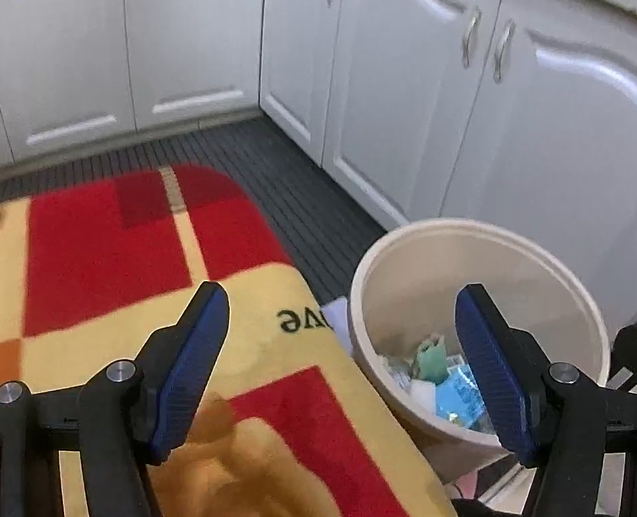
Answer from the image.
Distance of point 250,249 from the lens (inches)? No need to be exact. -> 12
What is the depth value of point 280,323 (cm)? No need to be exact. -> 25
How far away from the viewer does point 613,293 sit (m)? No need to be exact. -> 0.53
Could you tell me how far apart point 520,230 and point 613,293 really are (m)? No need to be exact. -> 0.20
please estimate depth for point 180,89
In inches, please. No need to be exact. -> 49
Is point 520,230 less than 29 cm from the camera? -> Nope.
